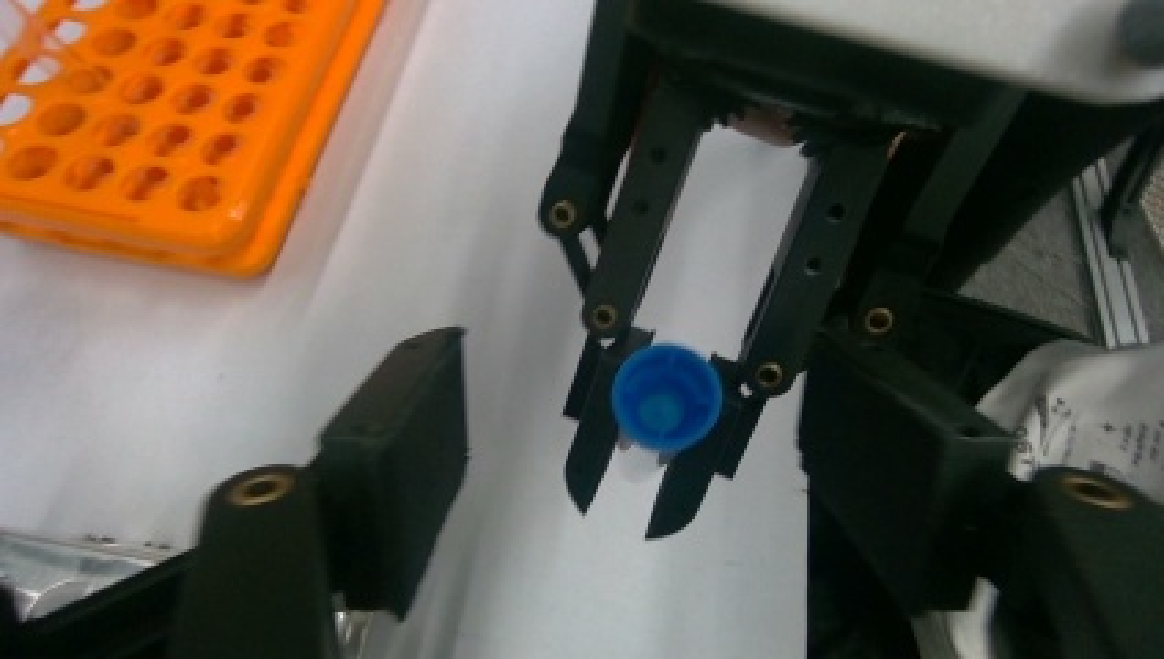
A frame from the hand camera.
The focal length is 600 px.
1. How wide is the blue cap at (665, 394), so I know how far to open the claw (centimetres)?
Roughly 1.7 cm
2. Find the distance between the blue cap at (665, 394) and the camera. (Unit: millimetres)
Roughly 97 mm
